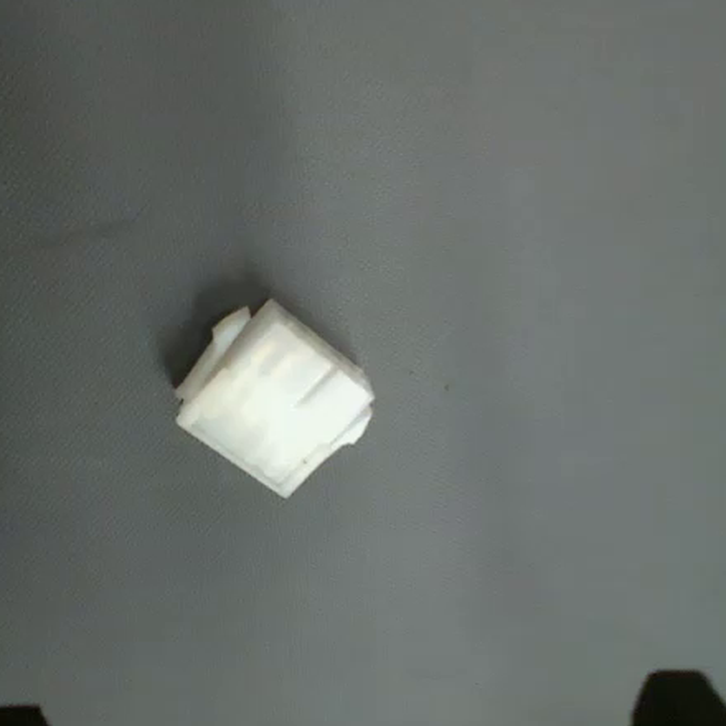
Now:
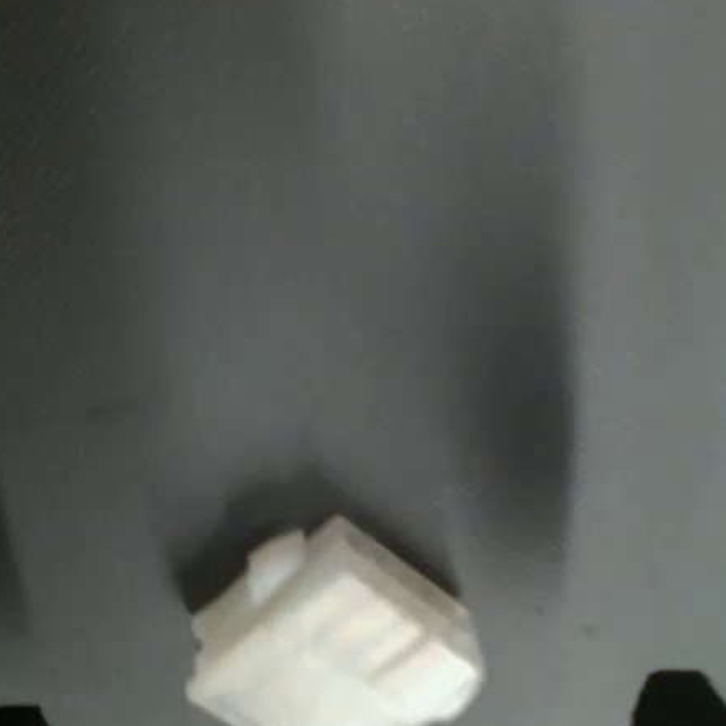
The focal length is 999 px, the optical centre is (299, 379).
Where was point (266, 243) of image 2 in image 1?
[213, 99]
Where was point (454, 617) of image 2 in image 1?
[352, 360]
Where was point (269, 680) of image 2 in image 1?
[232, 409]
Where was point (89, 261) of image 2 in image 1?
[101, 115]
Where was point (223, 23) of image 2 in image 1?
out of view
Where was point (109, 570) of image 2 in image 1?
[117, 350]
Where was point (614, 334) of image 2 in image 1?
[438, 158]
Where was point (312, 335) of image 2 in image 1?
[246, 165]
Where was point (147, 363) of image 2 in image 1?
[139, 188]
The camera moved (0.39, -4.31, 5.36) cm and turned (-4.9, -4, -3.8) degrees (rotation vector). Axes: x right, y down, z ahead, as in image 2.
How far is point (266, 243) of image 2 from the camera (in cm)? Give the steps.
In image 1: (213, 99)
Lens distortion: small
With the camera's turn undone = (213, 99) rotated by (4.9, 4, 3.8) degrees = (304, 2)
Parallax in y = 2 − 243 = -241 px
Pixels from centre = 2 − 379 = -377 px
Depth = (focal length × move down − pixels from centre × move ahead) / parallax = (999 × (-4.31) − (-377) × 5.36) / (-241) = (-4305.69 − (-2020.72)) / (-241) = -2284.97 / (-241) = 9.5 cm
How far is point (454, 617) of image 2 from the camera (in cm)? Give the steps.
In image 1: (352, 360)
Lens distortion: small
With the camera's turn undone = (352, 360) rotated by (4.9, 4, 3.8) degrees = (427, 280)
Parallax in y = 280 − 617 = -337 px
Pixels from centre = 280 − 379 = -99 px
Depth = (focal length × move down − pixels from centre × move ahead) / parallax = (999 × (-4.31) − (-99) × 5.36) / (-337) = (-4305.69 − (-530.64)) / (-337) = -3775.05 / (-337) = 11.2 cm
